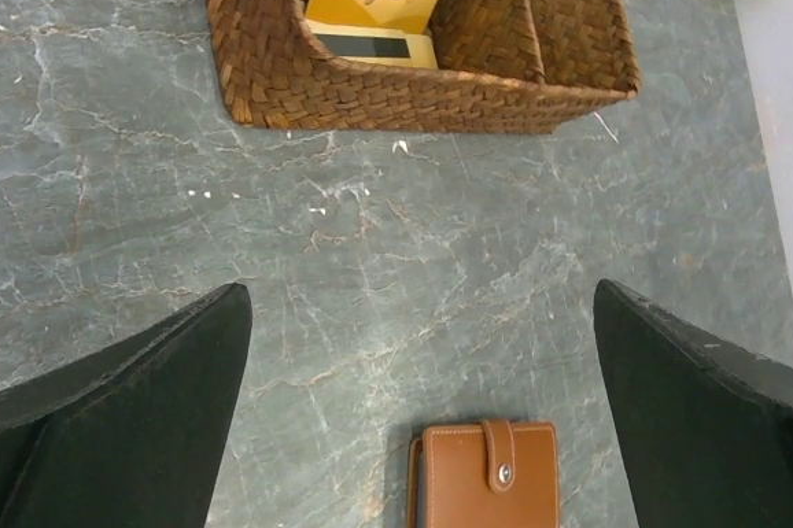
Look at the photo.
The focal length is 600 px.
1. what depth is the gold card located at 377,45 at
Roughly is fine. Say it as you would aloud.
fourteen inches
